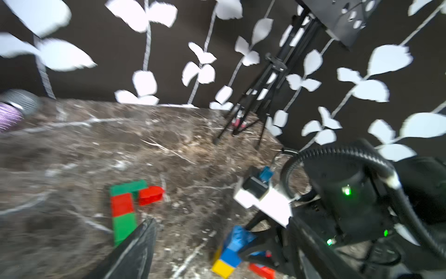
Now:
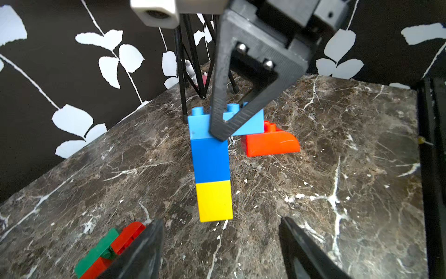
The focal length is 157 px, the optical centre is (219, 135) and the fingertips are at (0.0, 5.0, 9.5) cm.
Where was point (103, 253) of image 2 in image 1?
[132, 192]
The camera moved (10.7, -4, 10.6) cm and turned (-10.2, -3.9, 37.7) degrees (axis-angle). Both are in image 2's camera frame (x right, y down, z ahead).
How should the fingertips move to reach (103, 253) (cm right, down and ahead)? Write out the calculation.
In image 1: (132, 192)
Lens distortion: small
With the camera's turn undone = (132, 192) rotated by (10.2, 3.9, -37.7) degrees = (189, 196)
Disparity in x = 189 − 103 = 86 px
Pixels from centre = 189 − 219 = -30 px
Depth = (focal length × move right − pixels from centre × move ahead) ÷ disparity = (157 × 10.7 − (-30) × 10.6) ÷ 86 = (1679.9 − (-318)) ÷ 86 = 1997.9 ÷ 86 = 23.2 cm
Right of the camera ≈ -17.1 cm
Down from the camera ≈ 16.4 cm
Offset = (right, down, depth) − fingertips = (-17.1, 16.4, 23.2) − (0.0, 5.0, 9.5) = (-17.1, 11.4, 13.7) cm
Would closing now pinch that exact spot? no
